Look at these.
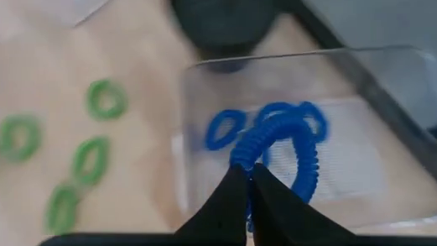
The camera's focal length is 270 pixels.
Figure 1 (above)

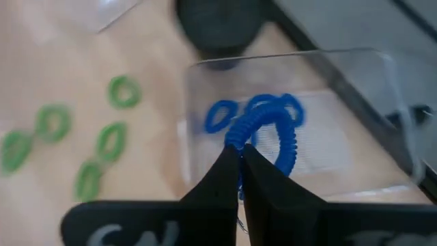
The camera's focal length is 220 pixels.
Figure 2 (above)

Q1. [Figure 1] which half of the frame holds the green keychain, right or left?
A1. left

